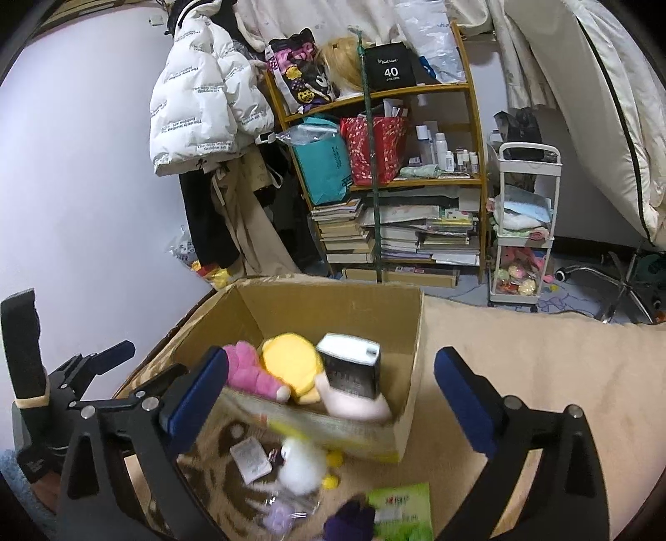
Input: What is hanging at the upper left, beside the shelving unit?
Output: It is a white puffer jacket with dark lettering on it.
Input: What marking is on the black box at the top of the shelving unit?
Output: It has the number 40 printed on it in white.
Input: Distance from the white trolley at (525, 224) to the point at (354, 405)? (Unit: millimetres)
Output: Approximately 718 millimeters
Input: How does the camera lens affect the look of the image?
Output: Wide-angle distortion with dark, curved corners
